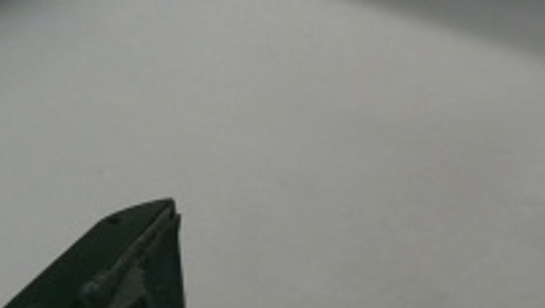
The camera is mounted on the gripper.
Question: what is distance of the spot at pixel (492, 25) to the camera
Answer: 0.213 m

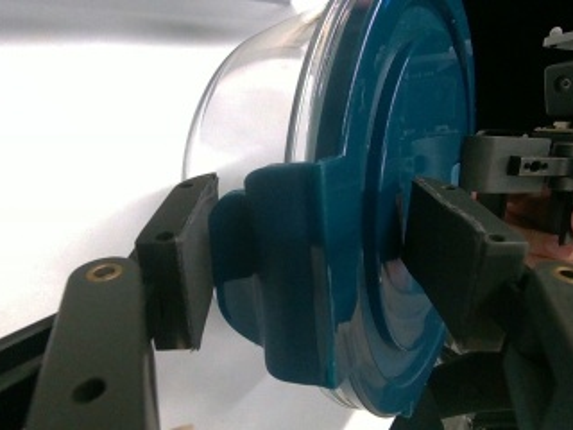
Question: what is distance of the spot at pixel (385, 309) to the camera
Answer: 0.121 m

